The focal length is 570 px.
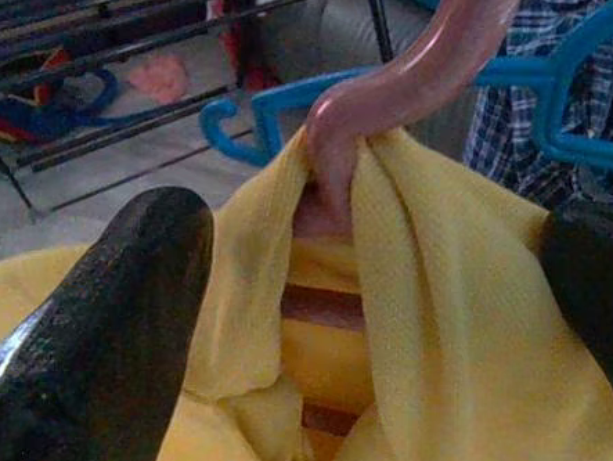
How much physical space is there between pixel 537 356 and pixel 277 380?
51 mm

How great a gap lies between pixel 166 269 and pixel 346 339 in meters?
0.04

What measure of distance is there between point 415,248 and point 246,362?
42 mm

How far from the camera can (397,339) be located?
3.47 inches

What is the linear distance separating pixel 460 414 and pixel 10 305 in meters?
0.09

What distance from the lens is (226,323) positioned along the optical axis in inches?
4.02

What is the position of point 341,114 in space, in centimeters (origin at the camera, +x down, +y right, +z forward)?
(-1.7, 0.5, 8.1)

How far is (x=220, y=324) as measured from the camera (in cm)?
10.3

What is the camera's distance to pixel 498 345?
89 mm

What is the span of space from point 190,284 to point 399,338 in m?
0.03

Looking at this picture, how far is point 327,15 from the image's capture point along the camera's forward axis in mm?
962

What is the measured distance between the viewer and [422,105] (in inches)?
2.98

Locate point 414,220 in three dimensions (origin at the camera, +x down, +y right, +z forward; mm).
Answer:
(-1, 16, 83)

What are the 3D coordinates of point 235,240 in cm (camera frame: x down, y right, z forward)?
(0.2, -1.2, 9.8)

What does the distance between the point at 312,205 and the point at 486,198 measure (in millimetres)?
28

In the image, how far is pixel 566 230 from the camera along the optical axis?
0.09m

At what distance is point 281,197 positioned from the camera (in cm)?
9.1

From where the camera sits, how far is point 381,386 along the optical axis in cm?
9.2
